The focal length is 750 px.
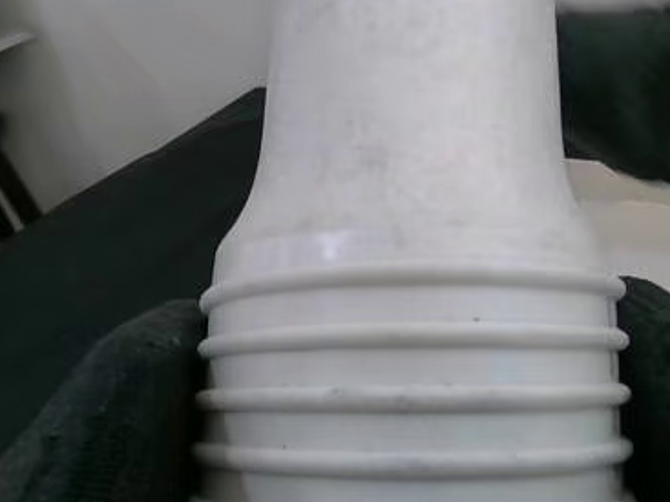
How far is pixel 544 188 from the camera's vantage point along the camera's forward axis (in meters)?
0.078

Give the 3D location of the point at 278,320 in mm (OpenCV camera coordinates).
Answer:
(-6, 7, 75)

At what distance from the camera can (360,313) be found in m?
0.071

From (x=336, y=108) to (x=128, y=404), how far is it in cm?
3.7

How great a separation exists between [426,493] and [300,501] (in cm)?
1.2

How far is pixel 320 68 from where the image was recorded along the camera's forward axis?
0.268 feet

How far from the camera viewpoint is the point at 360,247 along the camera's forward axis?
0.073 metres

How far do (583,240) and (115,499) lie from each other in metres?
0.053

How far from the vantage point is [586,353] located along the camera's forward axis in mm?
73

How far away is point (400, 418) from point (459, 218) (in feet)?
0.066

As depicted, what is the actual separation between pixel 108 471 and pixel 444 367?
0.032 meters

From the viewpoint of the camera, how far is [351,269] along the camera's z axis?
0.235 feet

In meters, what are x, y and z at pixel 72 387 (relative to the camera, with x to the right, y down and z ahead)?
(-0.026, 0.014, 0.074)

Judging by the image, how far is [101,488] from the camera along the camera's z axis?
0.065 metres

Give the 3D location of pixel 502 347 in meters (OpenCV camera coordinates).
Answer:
(0.016, 0.009, 0.069)

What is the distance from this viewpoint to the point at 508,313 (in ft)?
0.230

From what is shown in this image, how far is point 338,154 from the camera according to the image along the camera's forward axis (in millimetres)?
78
